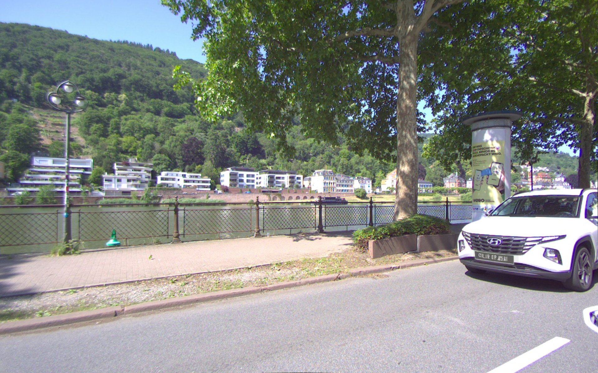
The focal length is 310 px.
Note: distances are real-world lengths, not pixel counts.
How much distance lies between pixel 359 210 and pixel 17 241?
10.4m

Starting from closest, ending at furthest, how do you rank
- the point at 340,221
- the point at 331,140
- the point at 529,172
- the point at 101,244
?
the point at 101,244, the point at 340,221, the point at 331,140, the point at 529,172

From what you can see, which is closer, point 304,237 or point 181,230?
point 181,230

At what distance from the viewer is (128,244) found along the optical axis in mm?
8122

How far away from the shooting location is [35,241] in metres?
7.31

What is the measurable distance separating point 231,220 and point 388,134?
9272mm

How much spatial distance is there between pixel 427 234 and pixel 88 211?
28.9 feet

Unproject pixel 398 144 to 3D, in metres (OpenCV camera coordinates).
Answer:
(2.83, -1.25, 8.98)

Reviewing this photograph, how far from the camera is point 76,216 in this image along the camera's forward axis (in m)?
7.63

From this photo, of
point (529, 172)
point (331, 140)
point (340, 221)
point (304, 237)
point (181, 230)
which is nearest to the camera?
point (181, 230)

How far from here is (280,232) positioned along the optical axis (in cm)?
1060

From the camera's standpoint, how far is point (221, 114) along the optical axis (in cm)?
778

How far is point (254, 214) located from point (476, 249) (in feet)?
21.1

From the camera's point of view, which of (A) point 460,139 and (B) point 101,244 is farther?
(A) point 460,139

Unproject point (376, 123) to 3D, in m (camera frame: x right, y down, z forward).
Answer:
(4.22, -3.52, 17.20)

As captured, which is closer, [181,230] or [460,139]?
[181,230]

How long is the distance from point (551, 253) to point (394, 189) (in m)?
4.33

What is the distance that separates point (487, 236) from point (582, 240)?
4.46 ft

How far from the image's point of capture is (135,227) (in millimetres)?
8314

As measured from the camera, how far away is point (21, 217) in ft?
23.3

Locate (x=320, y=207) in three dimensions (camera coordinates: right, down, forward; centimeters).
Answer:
(71, 68, 1145)

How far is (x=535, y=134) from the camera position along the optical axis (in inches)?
845

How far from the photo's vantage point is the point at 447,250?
8112mm
